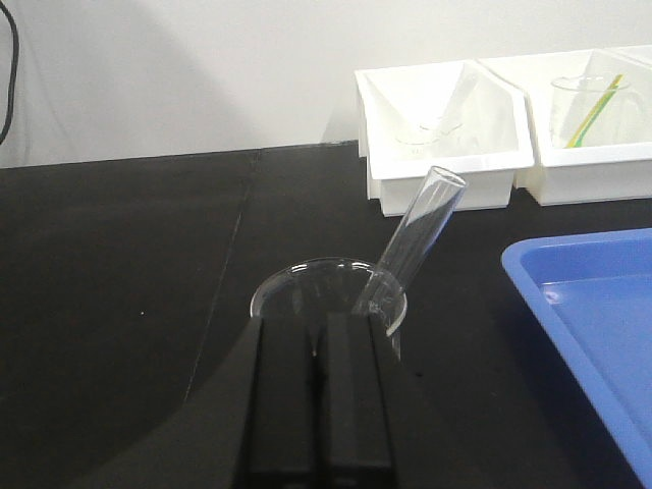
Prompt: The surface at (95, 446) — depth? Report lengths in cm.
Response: 30.2

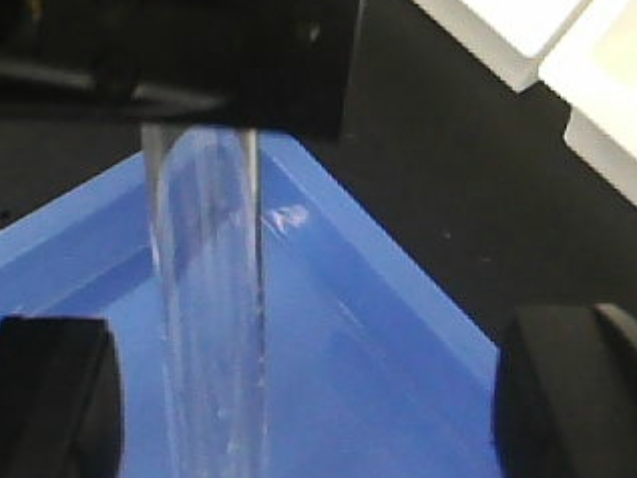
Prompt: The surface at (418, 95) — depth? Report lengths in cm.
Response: 47.8

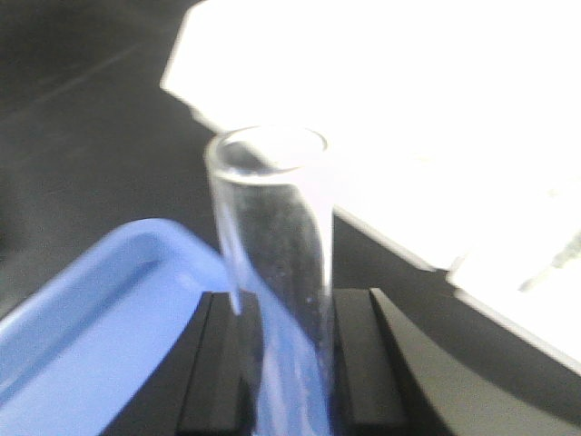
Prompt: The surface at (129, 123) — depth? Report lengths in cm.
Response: 49.1

